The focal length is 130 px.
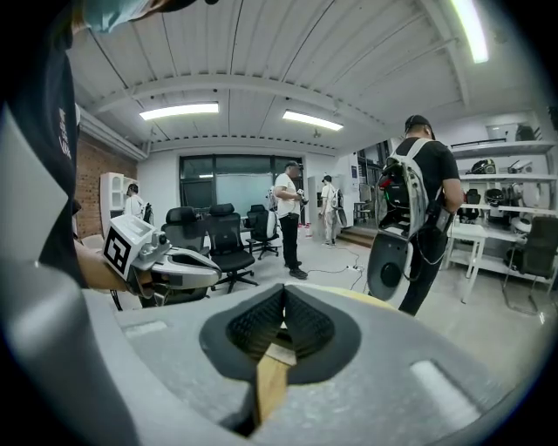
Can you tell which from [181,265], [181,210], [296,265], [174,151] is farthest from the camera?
[174,151]

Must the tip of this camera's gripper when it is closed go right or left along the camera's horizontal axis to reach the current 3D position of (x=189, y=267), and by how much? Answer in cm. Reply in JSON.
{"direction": "left", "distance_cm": 13.6}

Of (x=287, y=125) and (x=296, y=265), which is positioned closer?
(x=296, y=265)

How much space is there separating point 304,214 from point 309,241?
97.7cm

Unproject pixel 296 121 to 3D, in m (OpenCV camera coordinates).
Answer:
(0.298, -2.148, 2.485)

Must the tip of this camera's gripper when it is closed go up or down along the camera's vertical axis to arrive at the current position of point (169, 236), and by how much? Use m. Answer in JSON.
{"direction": "down", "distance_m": 0.131}

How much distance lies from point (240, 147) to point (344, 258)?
358.0 cm

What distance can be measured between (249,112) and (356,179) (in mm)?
4248

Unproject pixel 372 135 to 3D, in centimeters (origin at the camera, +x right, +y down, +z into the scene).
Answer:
(241.6, -225.1, 275.5)

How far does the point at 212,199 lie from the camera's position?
327.6 centimetres

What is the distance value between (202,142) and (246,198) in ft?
6.154

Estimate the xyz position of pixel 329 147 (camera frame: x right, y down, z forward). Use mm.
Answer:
(1524, -2345, 3851)

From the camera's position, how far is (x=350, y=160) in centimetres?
436.8

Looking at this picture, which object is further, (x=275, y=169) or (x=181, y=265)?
(x=275, y=169)

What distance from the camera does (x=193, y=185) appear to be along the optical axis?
308.9 cm

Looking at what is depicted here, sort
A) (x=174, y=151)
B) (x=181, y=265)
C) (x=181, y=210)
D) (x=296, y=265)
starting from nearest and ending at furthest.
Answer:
1. (x=181, y=265)
2. (x=181, y=210)
3. (x=296, y=265)
4. (x=174, y=151)

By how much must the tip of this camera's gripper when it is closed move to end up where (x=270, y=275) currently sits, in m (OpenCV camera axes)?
(-0.175, 0.832, 1.857)

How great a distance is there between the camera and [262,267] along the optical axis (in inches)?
87.16

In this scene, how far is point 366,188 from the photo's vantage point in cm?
465.9

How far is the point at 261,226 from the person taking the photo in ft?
9.369

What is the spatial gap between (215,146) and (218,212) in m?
2.285

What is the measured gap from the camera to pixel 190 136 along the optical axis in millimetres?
2513

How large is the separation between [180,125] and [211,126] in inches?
26.42

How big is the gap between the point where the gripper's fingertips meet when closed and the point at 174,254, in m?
0.209

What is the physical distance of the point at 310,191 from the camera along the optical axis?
11.836 ft

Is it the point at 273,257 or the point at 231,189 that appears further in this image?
the point at 231,189

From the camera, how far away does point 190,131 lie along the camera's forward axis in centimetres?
233.9
